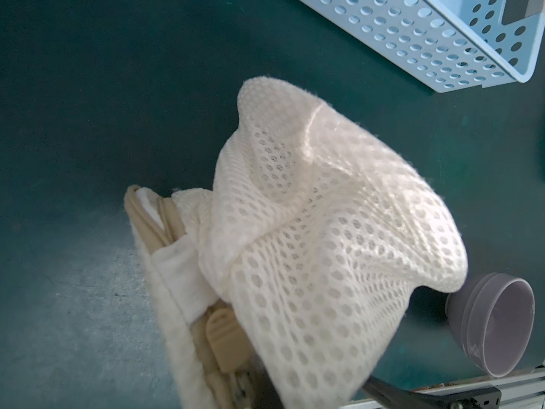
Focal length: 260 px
Prompt: What depth does the camera see point (329, 34) at? Answer in centimeters.
Response: about 22.9 centimeters

Prompt: please estimate depth for point (275, 15)
Answer in centimeters.
Response: about 21.1 centimeters

Prompt: Is point (18, 93) more than 8 centimeters from where the picture was taken? Write 1 for yes and 0 for no.
Response: 1

Prompt: Find the depth of point (486, 245). Answer in centimeters.
Response: about 35.4 centimeters

Prompt: Point (486, 245) from point (275, 15), distance? Answer in centimeters.
Response: about 40.1 centimeters

Prompt: quick check: point (112, 138) or point (504, 260) closer to cam?
Response: point (112, 138)

Prompt: Compute the depth of point (86, 63) in camera coordinates. Answer in centimeters.
Response: about 17.4 centimeters

Prompt: How far is it from point (18, 93) over to point (112, 138)? Answer in centimeters.
Response: about 5.0 centimeters

